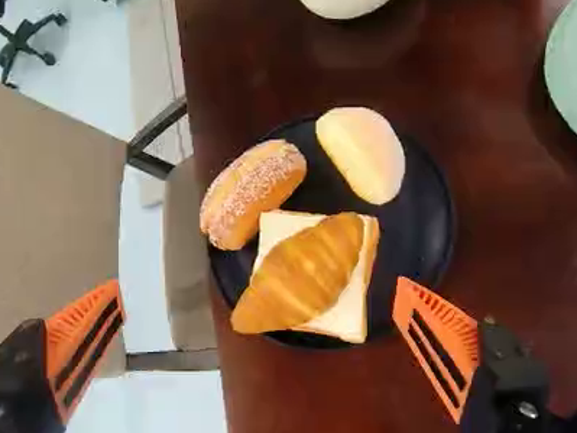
1. If I drew a straight line from the black plate to the sugared roll, how long would it be?
~0.165 m
2. If I drew a straight line from the smooth pale bun to the croissant, how long would it be?
~0.128 m
3. I'm about to grab the sugared roll. How wide is it?
0.066 m or so.
4. Which object, the sugared roll or the croissant, has more distance to the camera?
That's the sugared roll.
5. will need to grip the smooth pale bun, how wide is it
Just about 0.060 m.
